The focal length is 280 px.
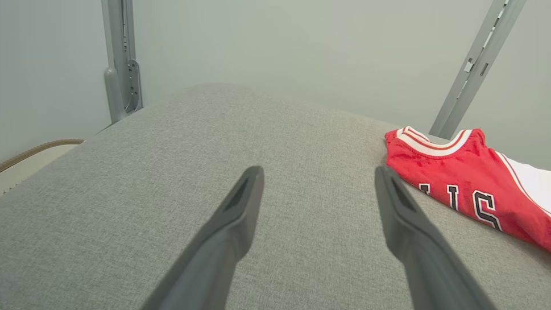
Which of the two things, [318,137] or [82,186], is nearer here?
[82,186]

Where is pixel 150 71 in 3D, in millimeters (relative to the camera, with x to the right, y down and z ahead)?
(-408, -273, 962)

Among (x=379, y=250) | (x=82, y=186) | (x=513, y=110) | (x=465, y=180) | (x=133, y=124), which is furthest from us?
(x=513, y=110)

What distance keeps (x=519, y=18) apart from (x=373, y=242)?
2.534 ft

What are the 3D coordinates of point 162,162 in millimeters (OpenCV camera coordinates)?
(-125, 8, 325)

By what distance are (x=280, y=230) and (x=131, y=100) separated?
3.020 feet

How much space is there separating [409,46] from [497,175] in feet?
1.680

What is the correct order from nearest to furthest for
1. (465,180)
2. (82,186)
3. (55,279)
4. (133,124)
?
1. (55,279)
2. (82,186)
3. (465,180)
4. (133,124)

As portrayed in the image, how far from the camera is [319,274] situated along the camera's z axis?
234mm

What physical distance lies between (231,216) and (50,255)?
0.227 meters

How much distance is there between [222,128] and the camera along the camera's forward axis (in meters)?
0.403

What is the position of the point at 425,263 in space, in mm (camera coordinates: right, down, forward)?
(36, 26, 63)

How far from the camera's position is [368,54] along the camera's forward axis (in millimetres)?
762

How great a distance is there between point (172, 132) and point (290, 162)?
161mm

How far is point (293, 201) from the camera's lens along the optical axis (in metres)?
0.294

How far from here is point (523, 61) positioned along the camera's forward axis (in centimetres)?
66.4

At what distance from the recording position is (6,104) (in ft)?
1.827

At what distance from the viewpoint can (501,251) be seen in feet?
0.883

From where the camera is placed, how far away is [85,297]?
0.691 ft

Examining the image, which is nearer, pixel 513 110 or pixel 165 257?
pixel 165 257

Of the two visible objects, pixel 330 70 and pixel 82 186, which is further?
pixel 330 70

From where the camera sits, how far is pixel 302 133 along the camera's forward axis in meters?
0.417

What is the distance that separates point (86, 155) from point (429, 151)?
426 mm
